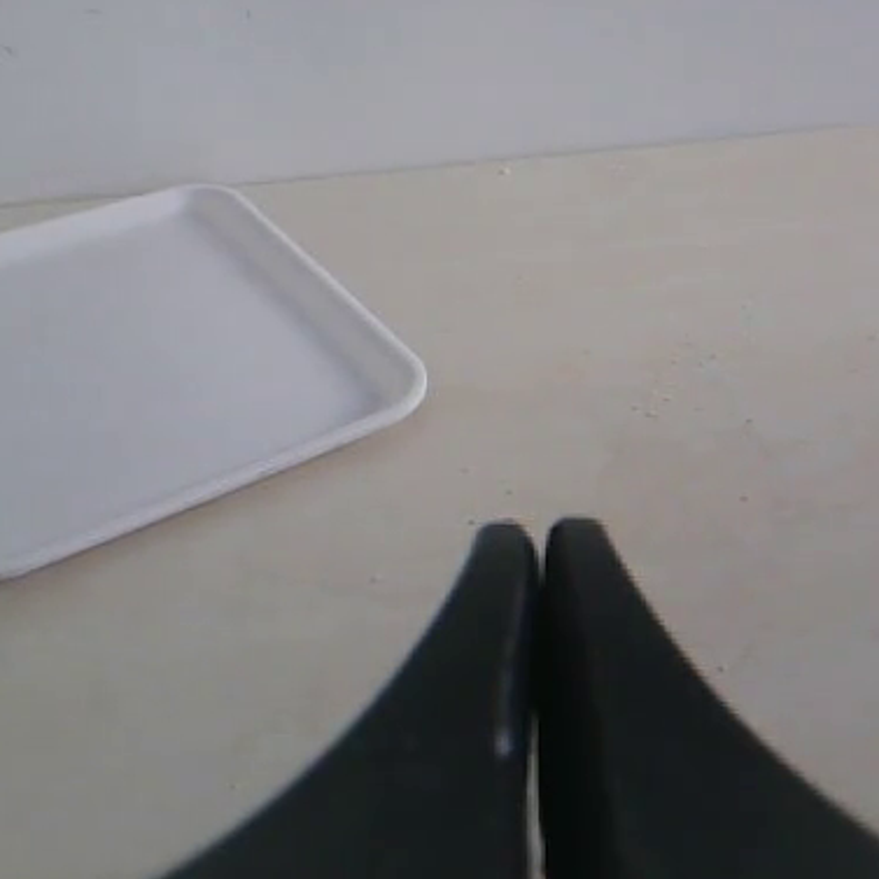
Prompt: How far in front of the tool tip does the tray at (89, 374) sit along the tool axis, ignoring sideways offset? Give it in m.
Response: Roughly 0.360 meters ahead of the tips.

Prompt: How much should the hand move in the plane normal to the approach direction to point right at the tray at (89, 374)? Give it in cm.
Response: Go 19.4 centimeters to the left and 13.5 centimeters down.

